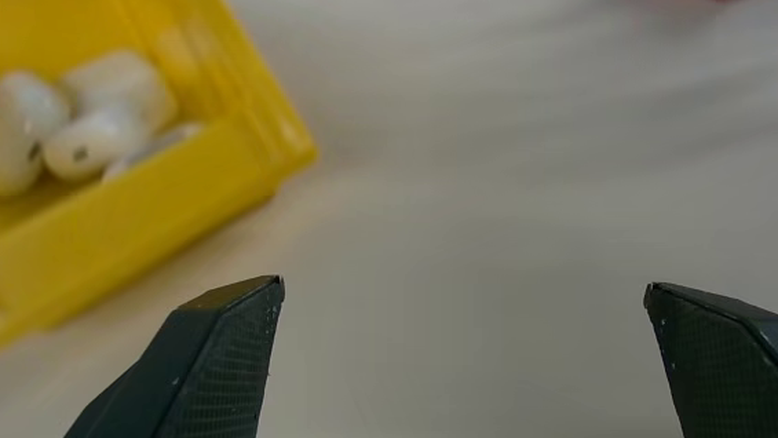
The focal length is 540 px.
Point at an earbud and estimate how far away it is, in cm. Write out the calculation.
Location: (113, 131)
Endpoints: (50, 168), (139, 116)
Apparent size = √((139 - 50)² + (168 - 116)²) = 103 px
Real size ≈ 4.2 cm
Depth = focal length × real size / apparent size = 540 × 4.2 / 103 = 22.0 cm
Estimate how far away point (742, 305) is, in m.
0.081
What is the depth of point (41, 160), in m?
0.234
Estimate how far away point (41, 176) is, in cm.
24.1
